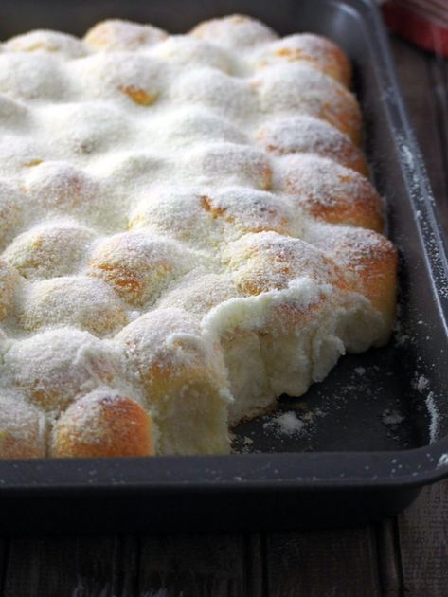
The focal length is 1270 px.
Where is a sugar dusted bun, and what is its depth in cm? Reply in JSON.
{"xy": [180, 381], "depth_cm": 45.2}
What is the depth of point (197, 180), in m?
0.539
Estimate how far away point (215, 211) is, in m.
0.520
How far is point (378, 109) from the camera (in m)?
0.611
